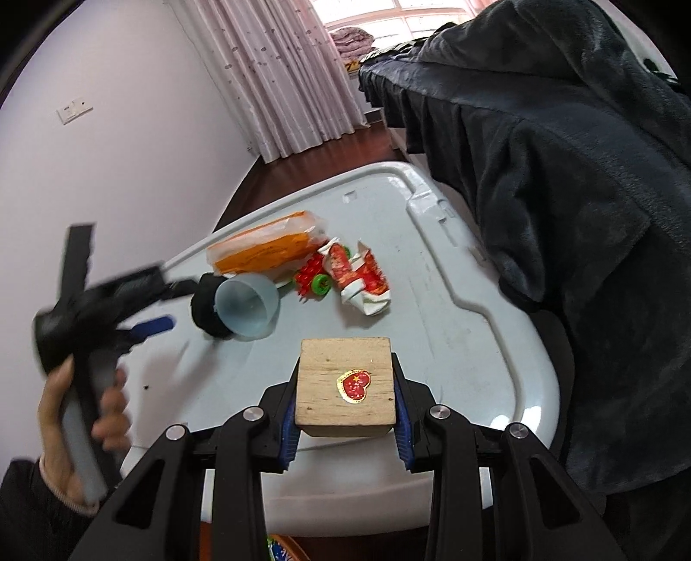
Hey, how wide's the orange-and-white packet? I need it in inches. Approximately 1.7 inches.
Depth to the wooden block, please. I need it in inches. Approximately 3.5 inches.
Estimate the camera's range to the red-and-green toy. I need it in inches. Approximately 10.0 inches.
Could you check which is nearer to the camera, the pale blue cup or the dark blanket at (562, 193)? The dark blanket.
Distance from the orange-and-white packet at (264, 247) to the red-and-green toy at (314, 278)? I need it in inches. Approximately 2.3 inches.
